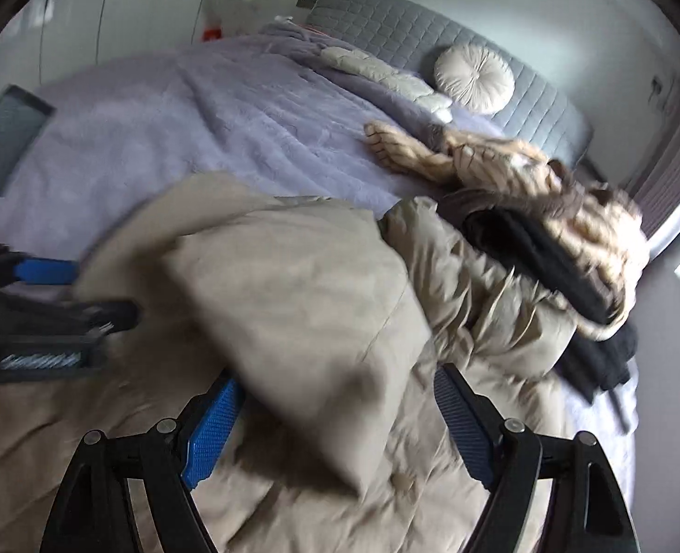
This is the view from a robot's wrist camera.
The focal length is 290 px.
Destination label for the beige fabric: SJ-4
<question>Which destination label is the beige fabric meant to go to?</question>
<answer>SJ-4</answer>
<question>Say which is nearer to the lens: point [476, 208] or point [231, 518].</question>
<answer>Point [231, 518].</answer>
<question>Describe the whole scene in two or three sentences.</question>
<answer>A bed with a greyish-purple cover has a large beige piece of fabric or clothing lying on it in front of the gripper. To the right is a heap of striped and black fabric, and at the far end a round pale cushion rests near a grey headboard. Parts of black grippers with blue pads show at the bottom and left edges.</answer>
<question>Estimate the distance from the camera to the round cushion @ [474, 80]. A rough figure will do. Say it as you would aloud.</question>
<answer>Ninety-five centimetres.</answer>
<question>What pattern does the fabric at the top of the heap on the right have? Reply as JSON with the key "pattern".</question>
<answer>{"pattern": "striped"}</answer>
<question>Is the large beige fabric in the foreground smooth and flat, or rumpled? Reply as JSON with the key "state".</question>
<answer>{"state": "rumpled"}</answer>
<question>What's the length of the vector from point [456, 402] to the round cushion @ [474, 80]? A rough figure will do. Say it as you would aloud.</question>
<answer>One hundred thirty-seven centimetres.</answer>
